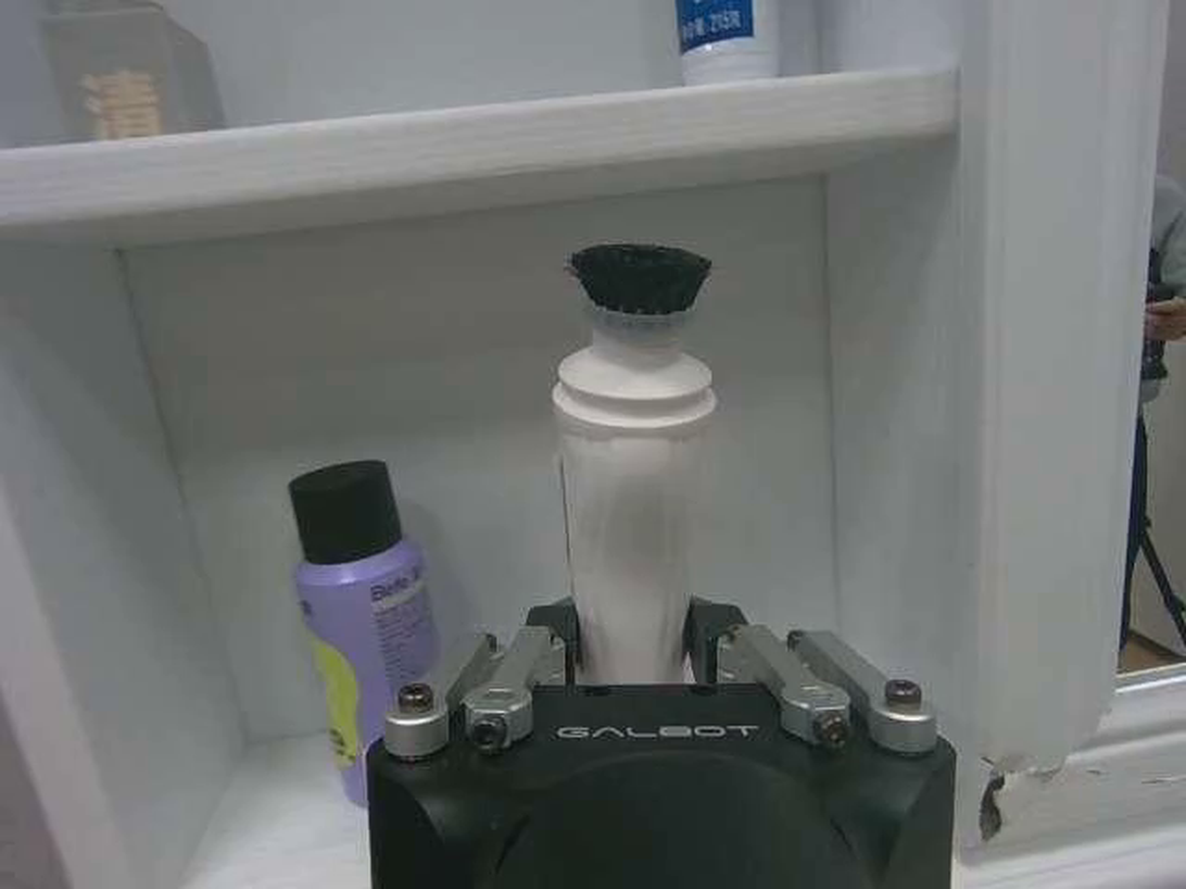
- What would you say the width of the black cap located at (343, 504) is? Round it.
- 3 cm.
